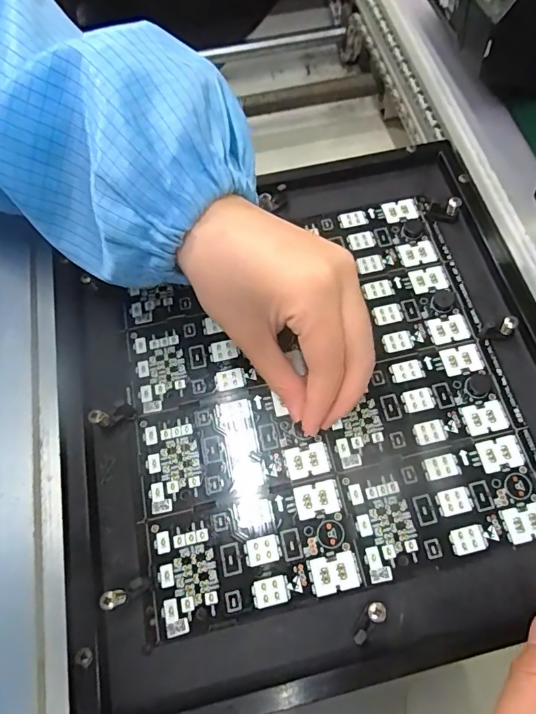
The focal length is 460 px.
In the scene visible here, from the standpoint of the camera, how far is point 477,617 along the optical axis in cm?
19.4

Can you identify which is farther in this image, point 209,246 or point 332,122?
point 332,122

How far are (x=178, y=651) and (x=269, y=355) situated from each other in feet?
0.465

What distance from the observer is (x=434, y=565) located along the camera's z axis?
0.677 ft

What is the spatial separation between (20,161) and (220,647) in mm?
235

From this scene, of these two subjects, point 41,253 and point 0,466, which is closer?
point 0,466

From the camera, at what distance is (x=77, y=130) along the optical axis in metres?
0.215

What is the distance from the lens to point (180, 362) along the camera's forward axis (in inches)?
10.59

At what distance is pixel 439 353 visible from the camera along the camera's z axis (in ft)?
0.839

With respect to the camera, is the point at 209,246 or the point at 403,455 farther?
the point at 403,455

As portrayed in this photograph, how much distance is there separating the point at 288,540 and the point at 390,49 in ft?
1.325

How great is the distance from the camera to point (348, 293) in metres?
0.196

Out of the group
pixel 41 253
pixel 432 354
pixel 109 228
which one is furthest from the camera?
pixel 41 253

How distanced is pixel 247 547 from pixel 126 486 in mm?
71

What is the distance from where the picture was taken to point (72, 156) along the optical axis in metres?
0.220

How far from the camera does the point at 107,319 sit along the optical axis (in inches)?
11.38

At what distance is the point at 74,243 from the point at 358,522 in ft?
0.650

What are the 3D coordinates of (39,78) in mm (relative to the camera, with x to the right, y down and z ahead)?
(-91, -111, 203)

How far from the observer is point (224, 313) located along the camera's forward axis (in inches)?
8.48

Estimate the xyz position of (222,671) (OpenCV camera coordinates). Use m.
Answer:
(-0.020, 0.142, 0.199)

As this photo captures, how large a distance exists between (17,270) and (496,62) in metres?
0.324

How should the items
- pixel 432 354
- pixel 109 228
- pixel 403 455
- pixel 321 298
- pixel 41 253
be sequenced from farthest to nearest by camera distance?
1. pixel 41 253
2. pixel 432 354
3. pixel 403 455
4. pixel 109 228
5. pixel 321 298

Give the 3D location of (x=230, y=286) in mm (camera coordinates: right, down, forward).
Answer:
(-15, -30, 205)
